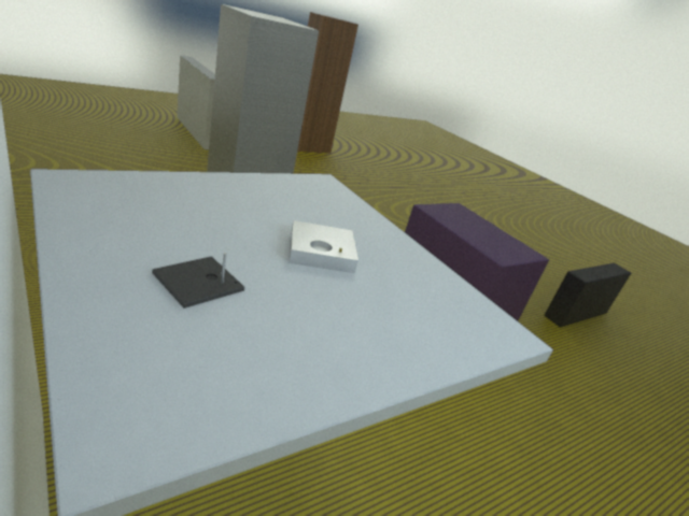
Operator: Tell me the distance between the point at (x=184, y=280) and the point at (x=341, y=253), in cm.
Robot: 29.4 cm
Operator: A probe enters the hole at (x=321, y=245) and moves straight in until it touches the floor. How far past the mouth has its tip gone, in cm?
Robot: 1.1 cm
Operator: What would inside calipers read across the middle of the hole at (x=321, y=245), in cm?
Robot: 4.5 cm
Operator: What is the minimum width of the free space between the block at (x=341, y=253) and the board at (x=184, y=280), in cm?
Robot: 12.5 cm
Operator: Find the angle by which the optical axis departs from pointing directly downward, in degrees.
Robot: 62 degrees
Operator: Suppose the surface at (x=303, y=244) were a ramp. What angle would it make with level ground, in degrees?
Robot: 0 degrees
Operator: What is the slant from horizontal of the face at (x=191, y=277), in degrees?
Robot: 0 degrees
